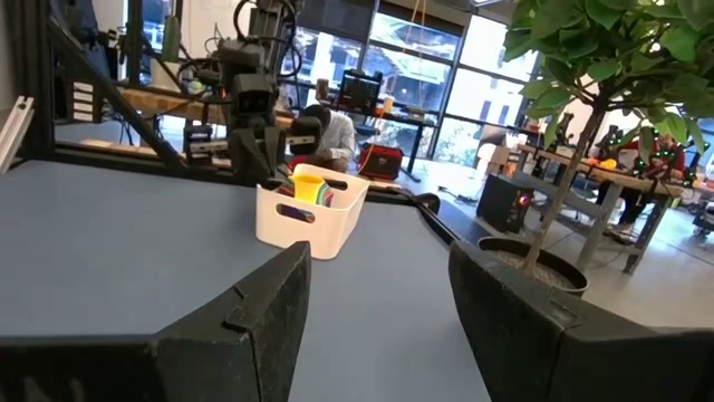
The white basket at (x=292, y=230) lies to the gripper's left.
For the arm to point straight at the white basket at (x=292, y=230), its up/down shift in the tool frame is 6.0 inches down.
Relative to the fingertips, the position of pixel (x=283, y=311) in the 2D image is lower.
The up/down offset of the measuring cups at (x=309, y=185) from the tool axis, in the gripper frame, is 4.5 inches down.
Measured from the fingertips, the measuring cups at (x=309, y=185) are 17.6 inches away.
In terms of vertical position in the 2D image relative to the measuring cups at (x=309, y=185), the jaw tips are further down.
